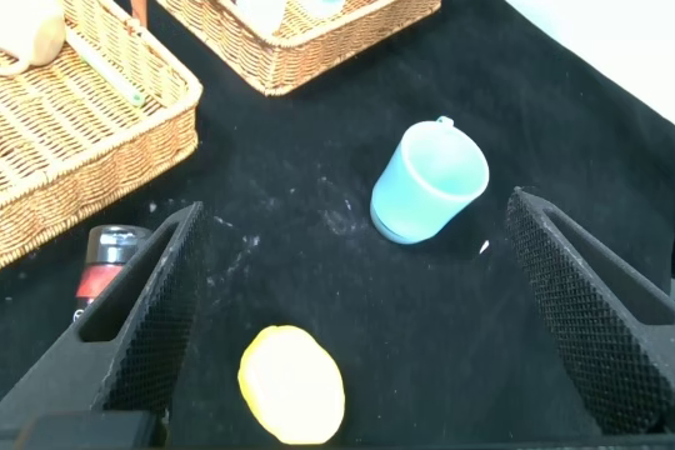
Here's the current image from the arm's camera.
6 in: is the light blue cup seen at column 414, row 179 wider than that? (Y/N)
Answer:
N
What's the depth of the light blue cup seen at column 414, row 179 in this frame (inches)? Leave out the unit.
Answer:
12.5
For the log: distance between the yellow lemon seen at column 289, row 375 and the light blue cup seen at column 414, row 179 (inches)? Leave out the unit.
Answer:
6.8
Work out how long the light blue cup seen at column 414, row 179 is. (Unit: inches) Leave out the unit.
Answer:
4.5
